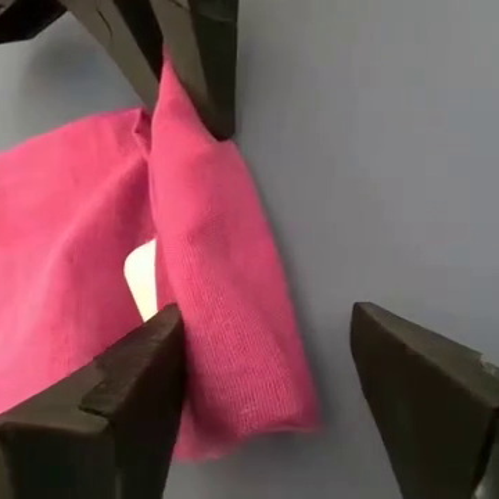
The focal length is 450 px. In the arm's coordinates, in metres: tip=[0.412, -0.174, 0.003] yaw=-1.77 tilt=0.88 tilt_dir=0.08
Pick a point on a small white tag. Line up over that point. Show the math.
Small white tag: at (140, 258)
Where the gripper would land: (271, 332)
Error right in the picture ~ -0.039 m
Error up in the picture ~ 0.027 m
Picture right, in the arm's axes = (cos(yaw), sin(yaw)) = (cos(-1.77), sin(-1.77)) = (-0.198, -0.980)
Picture up, in the arm's axes = (-sin(yaw), cos(yaw)) = (0.980, -0.198)
Move = error right * picture right + error up * picture up = -0.039 * (-0.198, -0.980) + 0.027 * (0.980, -0.198) = (0.034, 0.033) m
Target = tip + move = (0.412, -0.174) + (0.034, 0.033) = (0.446, -0.141) m
Distance to move = sqrt(0.034**2 + 0.033**2) = 0.047 m
Lined up before moving (within 0.02 m)? 0.047 >= 0.02, so no
